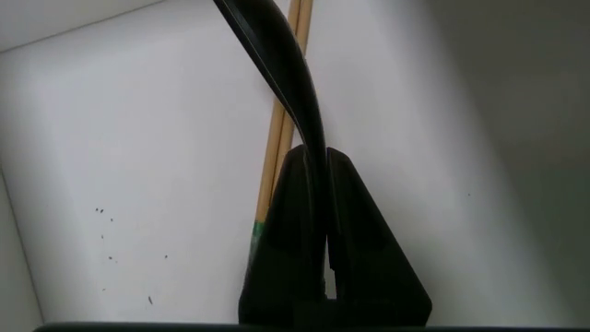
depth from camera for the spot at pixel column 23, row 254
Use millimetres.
166 millimetres.
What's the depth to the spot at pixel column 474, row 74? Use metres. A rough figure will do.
0.18 metres.
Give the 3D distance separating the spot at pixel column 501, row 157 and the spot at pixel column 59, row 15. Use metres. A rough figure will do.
0.26 metres.
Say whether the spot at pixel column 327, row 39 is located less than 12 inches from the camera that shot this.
Yes.
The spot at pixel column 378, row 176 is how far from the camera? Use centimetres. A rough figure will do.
17 centimetres.
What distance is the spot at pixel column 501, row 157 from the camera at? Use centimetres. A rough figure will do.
17 centimetres.
